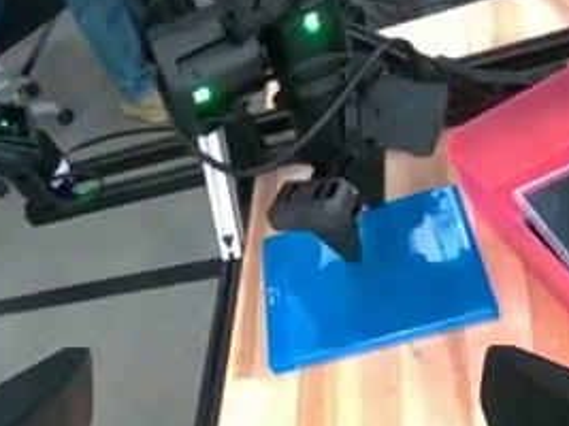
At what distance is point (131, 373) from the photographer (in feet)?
5.712

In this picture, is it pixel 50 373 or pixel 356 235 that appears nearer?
pixel 50 373

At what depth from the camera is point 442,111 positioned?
1.638 feet

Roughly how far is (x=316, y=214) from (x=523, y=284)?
6.45 inches

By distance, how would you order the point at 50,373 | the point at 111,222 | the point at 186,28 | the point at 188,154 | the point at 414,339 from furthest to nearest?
1. the point at 111,222
2. the point at 188,154
3. the point at 414,339
4. the point at 186,28
5. the point at 50,373

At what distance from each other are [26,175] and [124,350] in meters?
1.156

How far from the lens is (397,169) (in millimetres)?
635

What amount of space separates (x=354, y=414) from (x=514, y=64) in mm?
361

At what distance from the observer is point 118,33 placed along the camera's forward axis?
8.230 feet

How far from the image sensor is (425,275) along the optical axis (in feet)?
1.758

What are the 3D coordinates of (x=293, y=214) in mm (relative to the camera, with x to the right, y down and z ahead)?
(5, 1, 473)

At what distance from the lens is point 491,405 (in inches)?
4.19

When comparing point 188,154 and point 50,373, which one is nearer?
point 50,373

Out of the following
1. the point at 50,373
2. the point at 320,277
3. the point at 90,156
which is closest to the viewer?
the point at 50,373

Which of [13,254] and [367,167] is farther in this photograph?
[13,254]

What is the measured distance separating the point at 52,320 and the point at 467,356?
1.728m

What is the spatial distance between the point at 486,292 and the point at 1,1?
2.582 meters

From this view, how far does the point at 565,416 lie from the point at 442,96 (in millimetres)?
431

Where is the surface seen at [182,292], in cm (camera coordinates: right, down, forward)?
(-28.1, 21.9, 187.5)

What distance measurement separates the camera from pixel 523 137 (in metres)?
0.557

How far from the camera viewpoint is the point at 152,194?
74.3 cm

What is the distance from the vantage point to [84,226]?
2257 mm

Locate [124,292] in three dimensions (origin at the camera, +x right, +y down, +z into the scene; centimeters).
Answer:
(-46.1, 23.0, 196.0)
